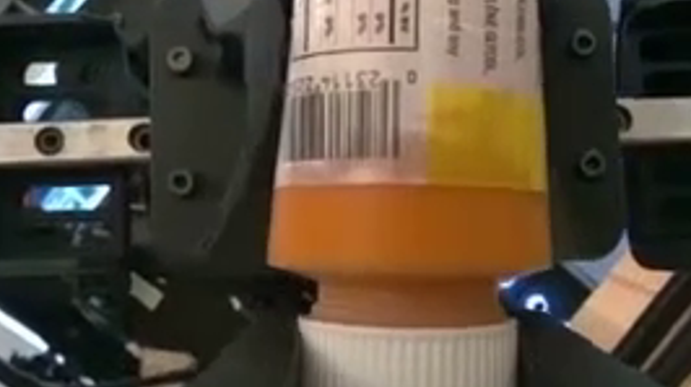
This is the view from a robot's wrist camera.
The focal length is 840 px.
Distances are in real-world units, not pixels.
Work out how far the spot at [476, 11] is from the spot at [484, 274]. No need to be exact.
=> They're about 0.03 m apart.
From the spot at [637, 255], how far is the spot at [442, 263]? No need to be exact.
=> ~0.10 m
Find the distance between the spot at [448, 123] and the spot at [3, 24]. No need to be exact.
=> Estimated: 0.12 m.
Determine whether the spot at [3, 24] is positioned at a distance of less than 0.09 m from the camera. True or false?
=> false
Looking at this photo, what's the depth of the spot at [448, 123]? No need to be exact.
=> 0.10 m or so.
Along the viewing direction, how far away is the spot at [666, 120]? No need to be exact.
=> It's about 0.18 m away.
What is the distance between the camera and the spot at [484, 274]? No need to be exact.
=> 0.10 m, roughly.
